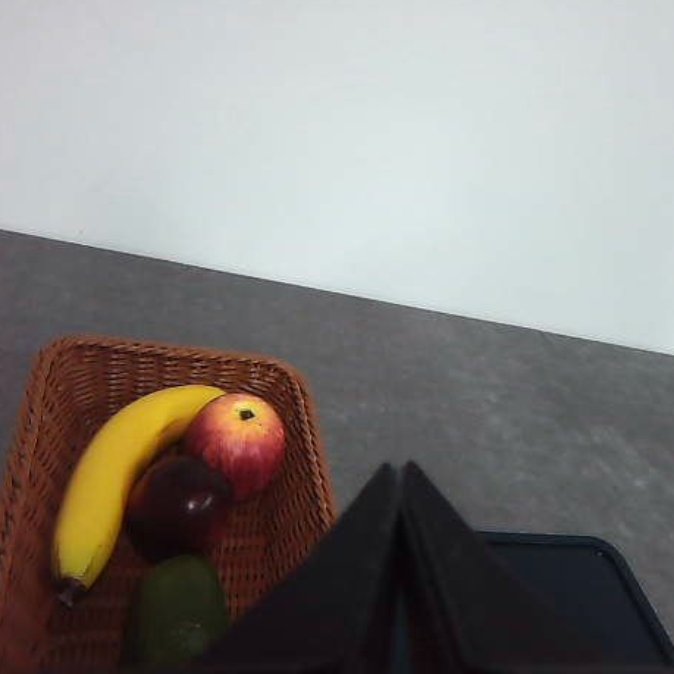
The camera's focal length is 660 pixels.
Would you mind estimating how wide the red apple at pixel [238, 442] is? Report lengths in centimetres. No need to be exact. Approximately 7cm.
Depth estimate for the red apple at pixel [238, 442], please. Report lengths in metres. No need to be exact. The depth is 0.45m.
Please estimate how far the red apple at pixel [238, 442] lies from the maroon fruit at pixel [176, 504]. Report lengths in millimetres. 60mm or so.
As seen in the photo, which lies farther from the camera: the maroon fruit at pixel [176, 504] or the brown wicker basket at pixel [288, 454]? I think the brown wicker basket.
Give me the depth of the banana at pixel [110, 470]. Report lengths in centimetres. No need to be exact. Close to 42cm.
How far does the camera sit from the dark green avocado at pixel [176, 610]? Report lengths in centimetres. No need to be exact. Roughly 35cm from the viewpoint.
